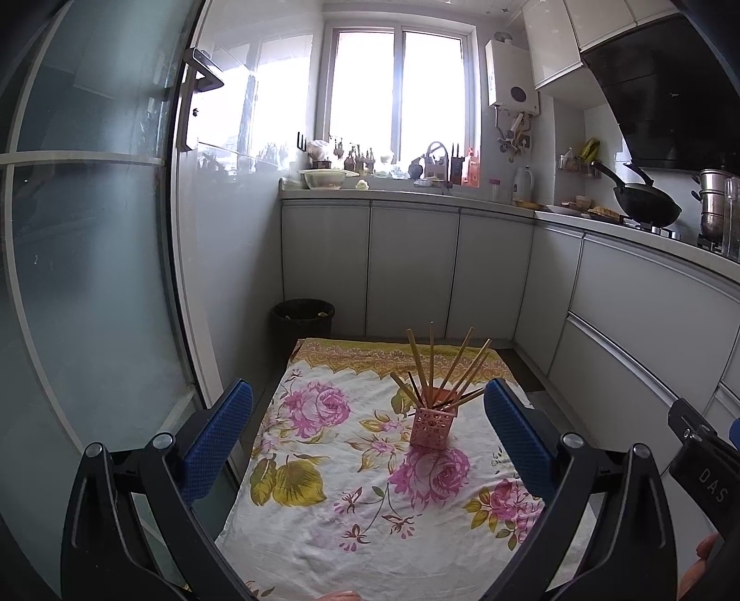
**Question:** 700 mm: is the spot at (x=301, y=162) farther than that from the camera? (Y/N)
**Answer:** Y

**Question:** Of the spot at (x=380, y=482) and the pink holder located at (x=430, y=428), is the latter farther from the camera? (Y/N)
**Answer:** Y

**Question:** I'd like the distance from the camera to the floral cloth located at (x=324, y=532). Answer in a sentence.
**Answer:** The z-distance from the camera to the floral cloth located at (x=324, y=532) is 306 mm.

